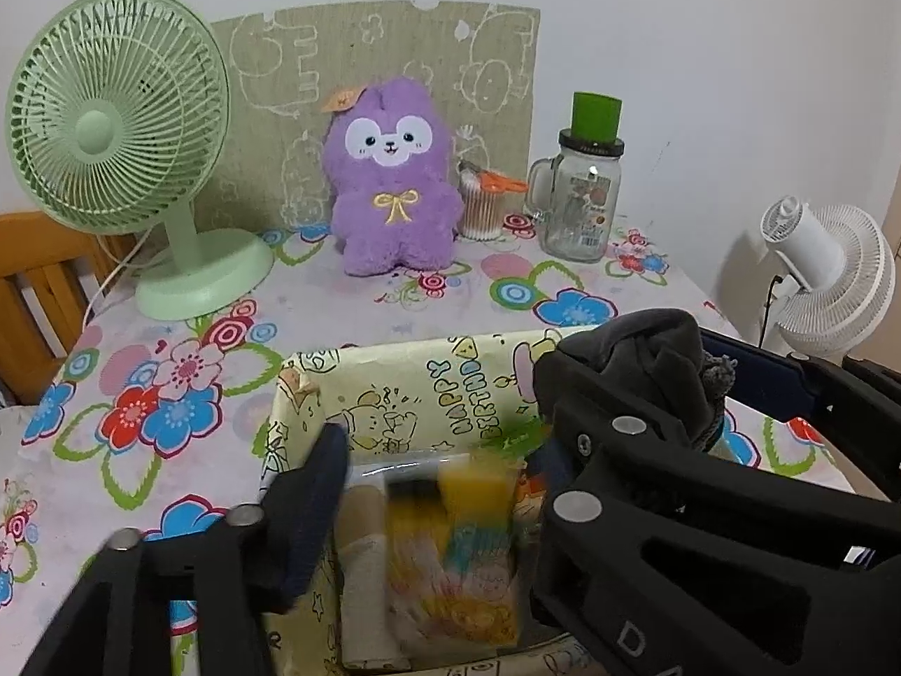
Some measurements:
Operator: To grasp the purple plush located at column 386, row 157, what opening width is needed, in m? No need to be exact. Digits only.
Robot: 0.12
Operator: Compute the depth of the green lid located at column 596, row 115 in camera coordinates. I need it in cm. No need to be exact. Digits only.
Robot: 38
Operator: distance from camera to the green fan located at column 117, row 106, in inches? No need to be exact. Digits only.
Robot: 9
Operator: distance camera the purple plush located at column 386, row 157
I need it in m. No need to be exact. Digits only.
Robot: 0.41
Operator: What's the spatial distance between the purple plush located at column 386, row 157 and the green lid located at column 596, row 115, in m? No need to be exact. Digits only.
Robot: 0.22
